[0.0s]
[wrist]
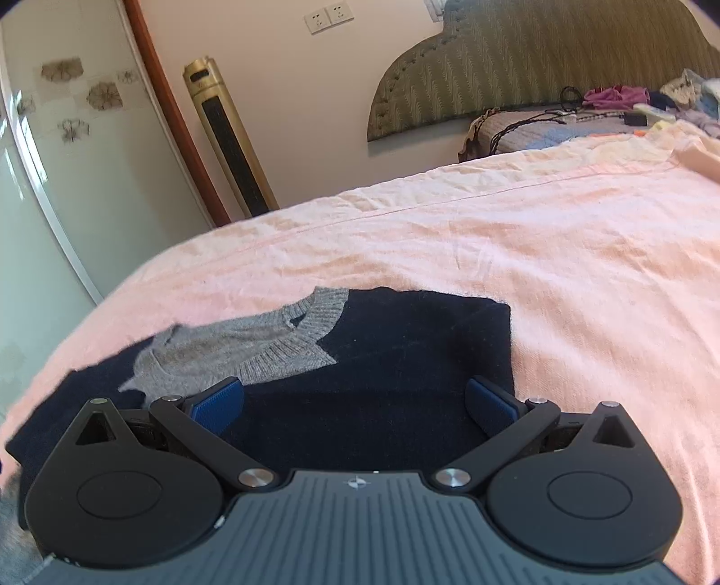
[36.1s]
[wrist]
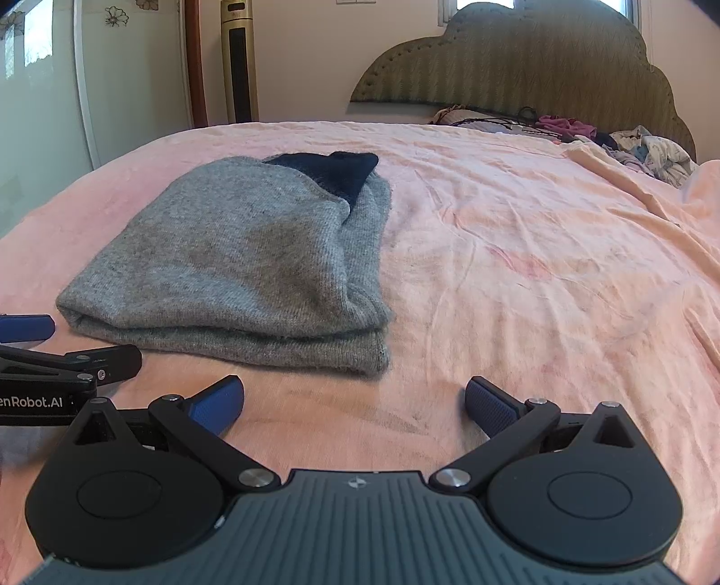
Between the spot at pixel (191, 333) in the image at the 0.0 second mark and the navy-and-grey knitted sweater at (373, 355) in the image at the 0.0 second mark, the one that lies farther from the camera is the spot at pixel (191, 333) in the image at the 0.0 second mark.
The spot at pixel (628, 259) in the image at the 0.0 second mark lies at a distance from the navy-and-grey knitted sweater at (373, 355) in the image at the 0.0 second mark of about 17.6 centimeters.
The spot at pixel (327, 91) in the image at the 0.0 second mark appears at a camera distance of 105.1 centimeters.
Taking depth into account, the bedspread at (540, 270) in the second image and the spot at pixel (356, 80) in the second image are 138.7 centimeters apart.
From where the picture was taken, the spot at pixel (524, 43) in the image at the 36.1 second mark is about 98.8 centimeters away.
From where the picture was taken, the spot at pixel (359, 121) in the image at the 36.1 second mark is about 134.6 centimeters away.
